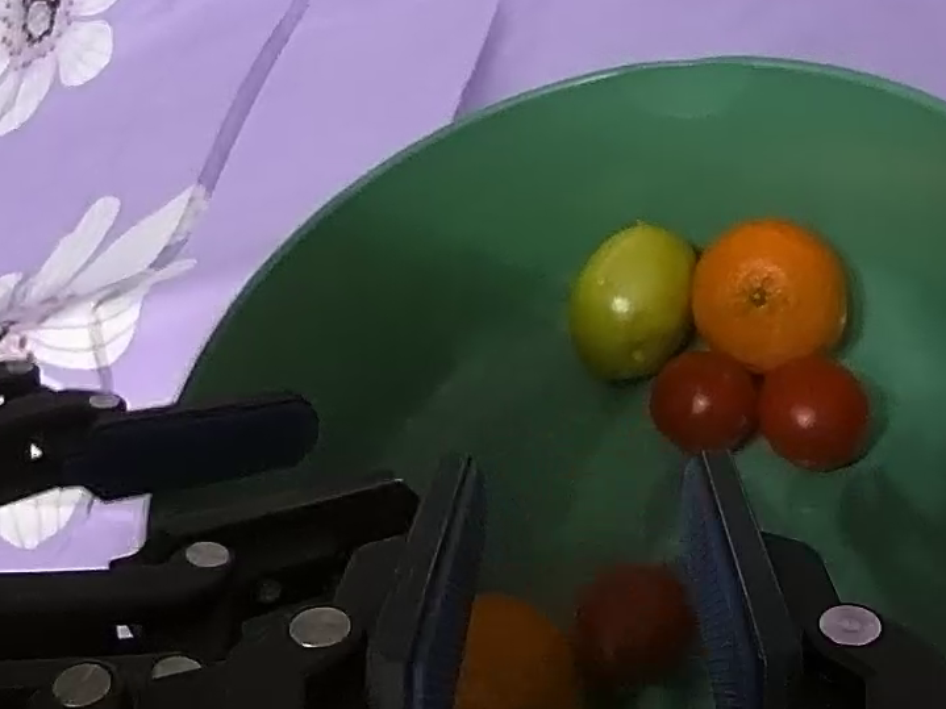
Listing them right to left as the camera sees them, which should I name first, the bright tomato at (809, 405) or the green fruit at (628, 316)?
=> the bright tomato
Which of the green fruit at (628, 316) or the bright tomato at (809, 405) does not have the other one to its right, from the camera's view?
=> the bright tomato
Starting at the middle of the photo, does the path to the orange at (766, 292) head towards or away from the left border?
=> away from
